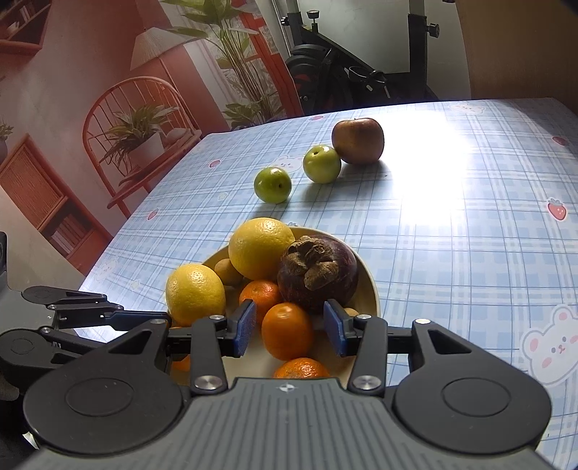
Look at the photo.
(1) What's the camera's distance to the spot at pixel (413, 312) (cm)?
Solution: 18.1
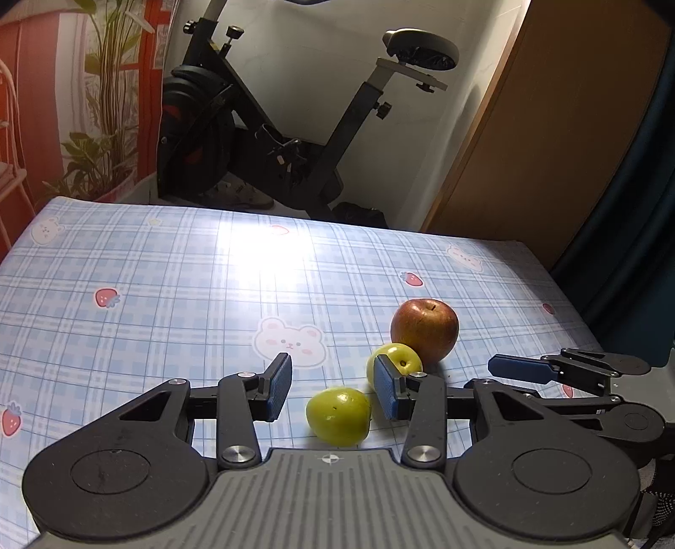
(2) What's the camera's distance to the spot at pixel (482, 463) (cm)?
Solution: 5.3
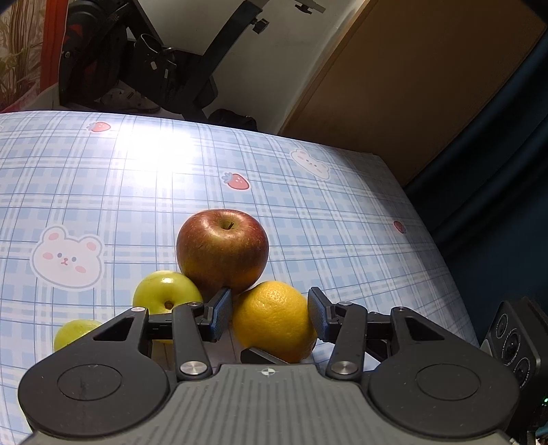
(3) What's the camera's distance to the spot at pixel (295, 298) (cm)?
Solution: 15.5
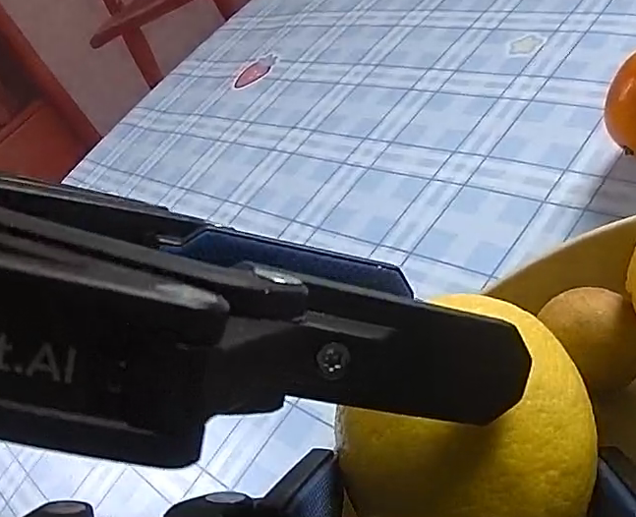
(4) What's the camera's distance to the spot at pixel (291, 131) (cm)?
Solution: 36.1
